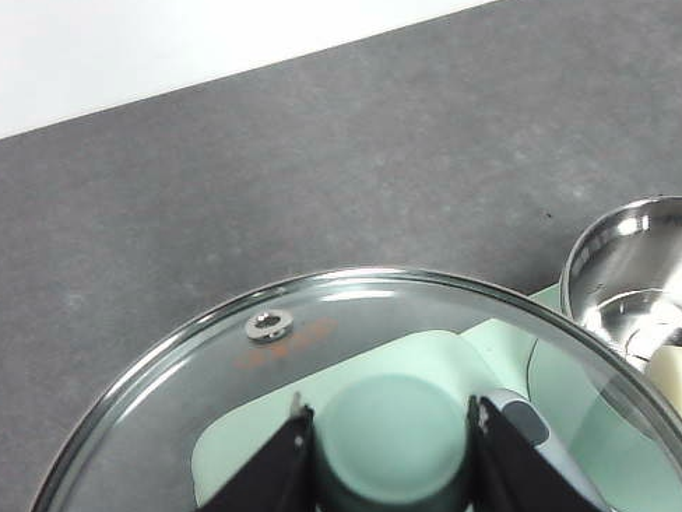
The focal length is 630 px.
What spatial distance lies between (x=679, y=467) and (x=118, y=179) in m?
0.496

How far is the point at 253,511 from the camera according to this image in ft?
0.276

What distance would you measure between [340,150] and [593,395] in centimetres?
42.3

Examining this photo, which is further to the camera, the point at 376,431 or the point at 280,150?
the point at 280,150

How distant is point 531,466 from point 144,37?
0.568 meters

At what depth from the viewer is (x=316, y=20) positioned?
2.072 feet

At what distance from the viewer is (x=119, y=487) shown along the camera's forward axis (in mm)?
156

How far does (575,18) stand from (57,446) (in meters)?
0.629

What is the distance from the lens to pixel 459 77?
2.038ft

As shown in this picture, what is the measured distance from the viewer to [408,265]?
0.485 metres

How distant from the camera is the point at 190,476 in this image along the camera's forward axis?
6.46 inches

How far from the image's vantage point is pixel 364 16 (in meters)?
0.651

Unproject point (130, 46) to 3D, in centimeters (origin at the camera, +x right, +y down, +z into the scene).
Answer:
(-18.2, -18.2, 57.7)

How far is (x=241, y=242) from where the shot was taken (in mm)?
505

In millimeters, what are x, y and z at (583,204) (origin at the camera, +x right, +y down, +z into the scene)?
(203, -43, 519)

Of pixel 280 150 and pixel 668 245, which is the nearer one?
pixel 668 245

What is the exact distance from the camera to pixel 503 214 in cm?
51.4

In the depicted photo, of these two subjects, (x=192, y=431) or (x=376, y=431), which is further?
(x=192, y=431)

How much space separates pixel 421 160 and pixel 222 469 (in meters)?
0.423

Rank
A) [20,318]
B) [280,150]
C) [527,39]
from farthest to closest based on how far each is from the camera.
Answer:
[527,39], [280,150], [20,318]

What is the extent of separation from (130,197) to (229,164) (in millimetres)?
85

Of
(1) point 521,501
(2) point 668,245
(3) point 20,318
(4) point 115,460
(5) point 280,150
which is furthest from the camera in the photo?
(5) point 280,150

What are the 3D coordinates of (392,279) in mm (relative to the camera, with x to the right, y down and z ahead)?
(15, 7, 184)
